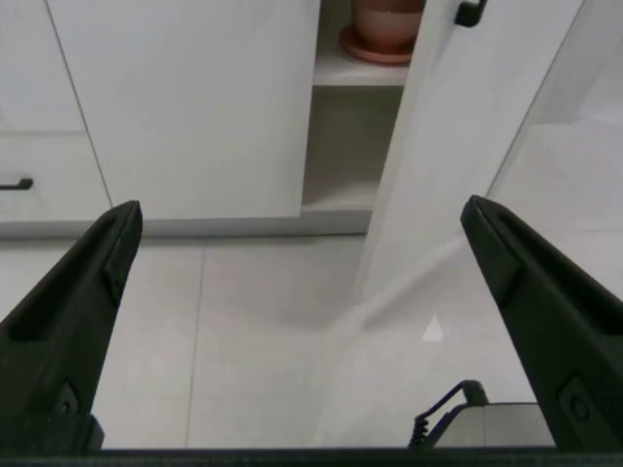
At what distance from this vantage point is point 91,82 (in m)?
0.668

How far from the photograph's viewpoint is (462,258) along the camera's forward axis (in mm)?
1005

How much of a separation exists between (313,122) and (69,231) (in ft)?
2.131

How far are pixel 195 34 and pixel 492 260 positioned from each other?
643 mm

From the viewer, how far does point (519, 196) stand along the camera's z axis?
1.235 metres

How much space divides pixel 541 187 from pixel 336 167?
646mm

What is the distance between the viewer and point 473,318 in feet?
2.965

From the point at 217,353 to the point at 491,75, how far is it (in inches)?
25.22

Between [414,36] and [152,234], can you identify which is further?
[152,234]

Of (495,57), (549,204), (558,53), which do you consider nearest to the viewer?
(495,57)

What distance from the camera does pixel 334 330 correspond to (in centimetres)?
85.3

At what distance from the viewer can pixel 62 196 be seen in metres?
0.813

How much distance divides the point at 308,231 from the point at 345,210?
0.104 meters

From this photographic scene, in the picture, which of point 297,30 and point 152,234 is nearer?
point 297,30

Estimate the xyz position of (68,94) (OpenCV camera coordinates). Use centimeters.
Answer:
(-39.7, -22.8, 67.7)

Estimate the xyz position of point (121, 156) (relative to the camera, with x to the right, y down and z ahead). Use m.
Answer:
(-0.346, -0.140, 0.764)

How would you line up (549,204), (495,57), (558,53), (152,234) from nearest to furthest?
(495,57) < (558,53) < (152,234) < (549,204)

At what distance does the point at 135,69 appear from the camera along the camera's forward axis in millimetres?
663

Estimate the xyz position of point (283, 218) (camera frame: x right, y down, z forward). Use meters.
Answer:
(-0.062, -0.031, 0.975)

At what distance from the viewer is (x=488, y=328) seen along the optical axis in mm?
890

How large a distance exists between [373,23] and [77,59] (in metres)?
0.497

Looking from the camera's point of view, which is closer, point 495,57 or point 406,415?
point 495,57

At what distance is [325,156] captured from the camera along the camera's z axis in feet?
3.418
